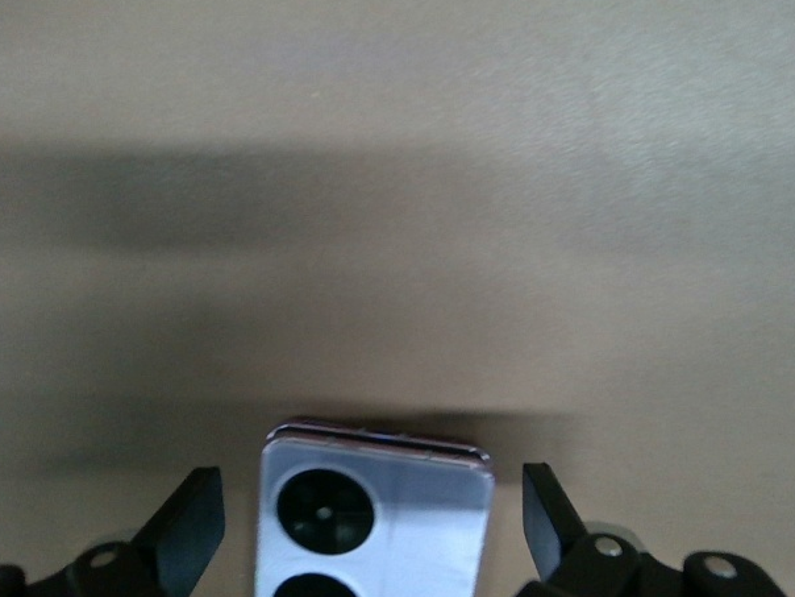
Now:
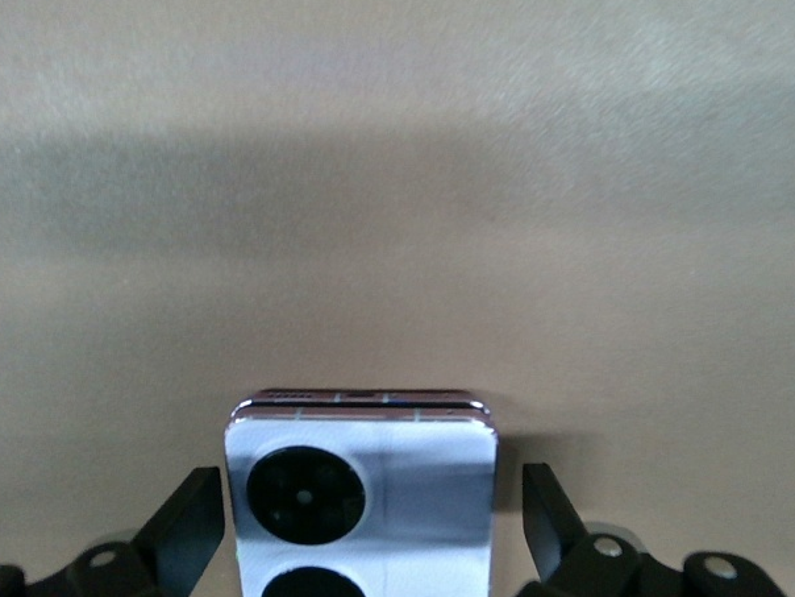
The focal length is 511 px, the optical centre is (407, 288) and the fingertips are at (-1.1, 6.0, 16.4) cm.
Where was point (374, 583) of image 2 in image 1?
[372, 593]
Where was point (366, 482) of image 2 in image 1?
[378, 506]
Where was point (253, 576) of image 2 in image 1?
[268, 576]
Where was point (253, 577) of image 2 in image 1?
[267, 578]
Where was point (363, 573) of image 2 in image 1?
[364, 584]
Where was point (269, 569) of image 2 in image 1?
[283, 572]
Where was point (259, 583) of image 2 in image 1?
[273, 583]
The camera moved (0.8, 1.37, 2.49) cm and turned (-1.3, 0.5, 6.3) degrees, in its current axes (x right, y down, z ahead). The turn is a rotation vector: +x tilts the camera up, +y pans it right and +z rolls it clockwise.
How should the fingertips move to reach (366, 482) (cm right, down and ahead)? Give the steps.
Same point in image 1: (378, 506)
Lens distortion: small
Corrected for the turn = (378, 506) rotated by (1.3, -0.5, -6.3) degrees = (397, 495)
Shift in x = 397 - 366 = 31 px
Pixels from centre = 397 - 407 = -10 px
Depth = (focal length * move right - pixels from centre * move ahead) / shift = (511 * 0.8 - (-10) * 2.49) / 31 = (408.8 - (-24.9)) / 31 = 433.7 / 31 = 14.0 cm
Right of the camera = (x - centre x) * depth / focal length = (366 - 407) * 14.0 / 511 = -1.1 cm
Down from the camera = (y - centre y) * depth / focal length = (482 - 288) * 14.0 / 511 = 5.3 cm
Offset = (right, down, depth) - fingertips = (-1.1, 5.3, 14.0) - (-1.1, 6.0, 16.4) = (0.0, -0.7, -2.4) cm
If I closed now, would that point be between the fingertips? yes
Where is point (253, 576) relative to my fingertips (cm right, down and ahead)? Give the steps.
Same point in image 1: (268, 576)
Lens distortion: small
Corrected for the turn = (268, 576) rotated by (1.3, -0.5, -6.3) degrees = (297, 575)
Shift in x = 297 - 253 = 44 px
Pixels from centre = 297 - 407 = -110 px
Depth = (focal length * move right - pixels from centre * move ahead) / shift = (511 * 0.8 - (-110) * 2.49) / 44 = (408.8 - (-273.9)) / 44 = 682.7 / 44 = 15.5 cm
Right of the camera = (x - centre x) * depth / focal length = (253 - 407) * 15.5 / 511 = -4.7 cm
Down from the camera = (y - centre y) * depth / focal length = (576 - 288) * 15.5 / 511 = 8.7 cm
Offset = (right, down, depth) - fingertips = (-4.7, 8.7, 15.5) - (-1.1, 6.0, 16.4) = (-3.6, 2.7, -0.9) cm
If I closed now, would that point be between the fingertips? no
